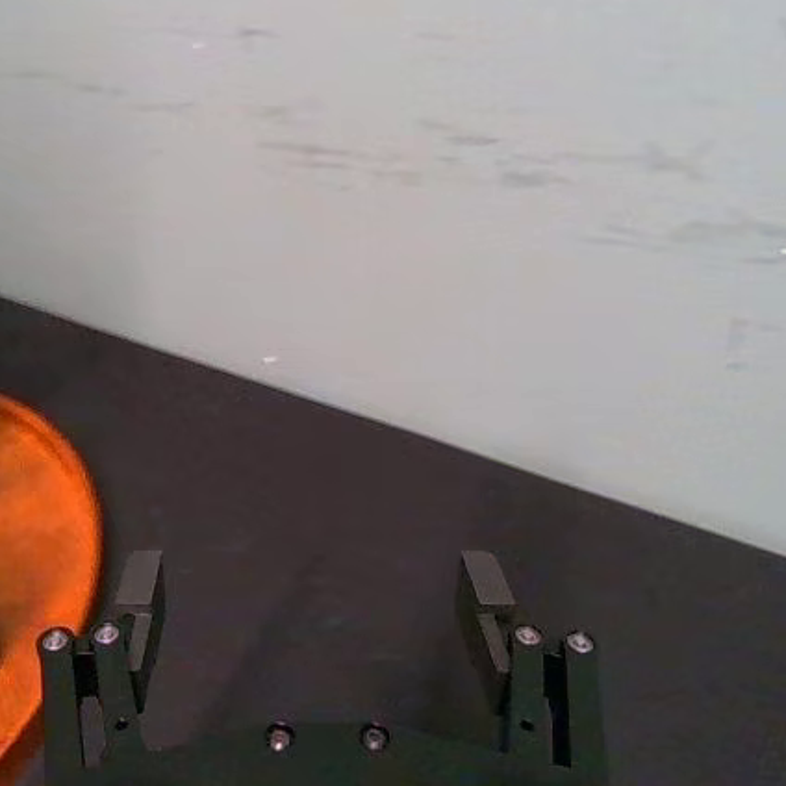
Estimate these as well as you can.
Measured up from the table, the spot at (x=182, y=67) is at 0.195 m.
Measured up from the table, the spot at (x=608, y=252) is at 0.135 m.
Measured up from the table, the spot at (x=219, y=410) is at 0.000 m.
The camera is 0.274 m above the table.
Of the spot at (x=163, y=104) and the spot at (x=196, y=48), the spot at (x=163, y=104) is lower.
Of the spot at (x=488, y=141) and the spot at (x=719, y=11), the spot at (x=488, y=141) is lower.
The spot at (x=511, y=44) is 0.225 m above the table.
